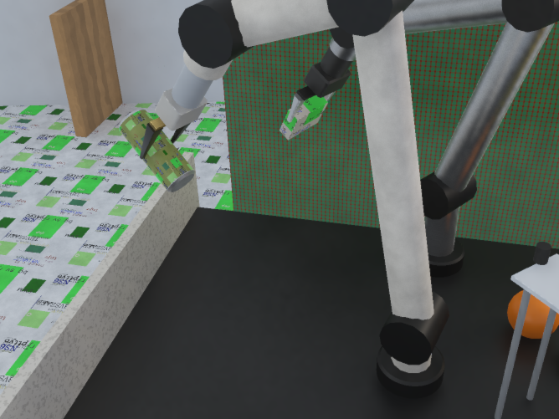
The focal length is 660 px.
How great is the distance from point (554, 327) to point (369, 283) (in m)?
0.33

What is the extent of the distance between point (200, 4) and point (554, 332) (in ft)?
2.55

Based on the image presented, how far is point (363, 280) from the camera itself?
121.8cm

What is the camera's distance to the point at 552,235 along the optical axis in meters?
1.58

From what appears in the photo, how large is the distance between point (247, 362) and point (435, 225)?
0.41m

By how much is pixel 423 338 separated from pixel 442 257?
32.7 cm

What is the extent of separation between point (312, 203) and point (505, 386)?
0.87 meters

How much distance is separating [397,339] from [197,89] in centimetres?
44.9

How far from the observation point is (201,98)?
91.7cm

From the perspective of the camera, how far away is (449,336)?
109.1cm

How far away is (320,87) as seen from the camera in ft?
4.16

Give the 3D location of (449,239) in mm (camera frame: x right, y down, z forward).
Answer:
(311, 55, 1197)

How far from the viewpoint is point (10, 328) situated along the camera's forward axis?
2.12m

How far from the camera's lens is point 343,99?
5.000ft

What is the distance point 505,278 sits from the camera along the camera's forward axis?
1209 mm

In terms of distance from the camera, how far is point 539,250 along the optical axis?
2.718 feet

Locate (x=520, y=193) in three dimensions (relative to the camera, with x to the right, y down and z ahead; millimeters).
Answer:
(571, -38, 1545)

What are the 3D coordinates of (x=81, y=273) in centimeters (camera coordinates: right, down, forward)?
(-69.3, 22.6, 233.2)
